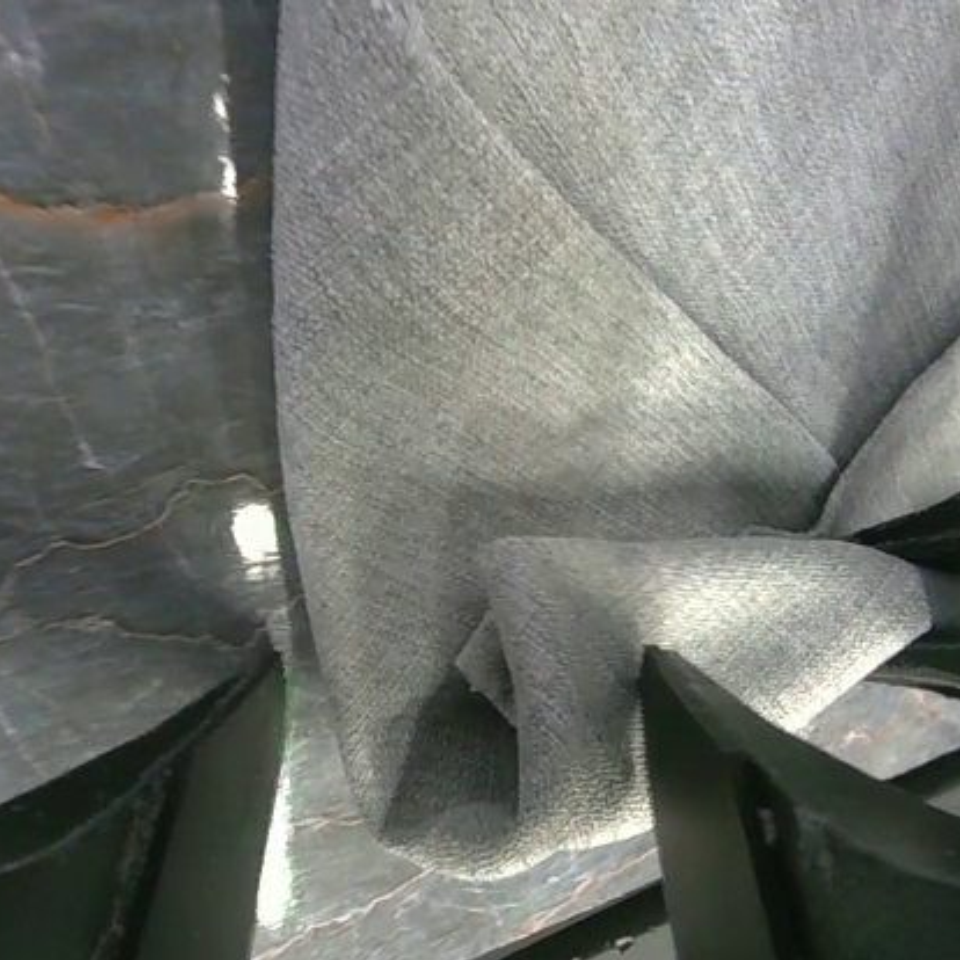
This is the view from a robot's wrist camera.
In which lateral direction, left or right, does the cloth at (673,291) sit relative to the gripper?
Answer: right
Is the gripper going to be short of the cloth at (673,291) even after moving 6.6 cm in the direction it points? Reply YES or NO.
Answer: NO
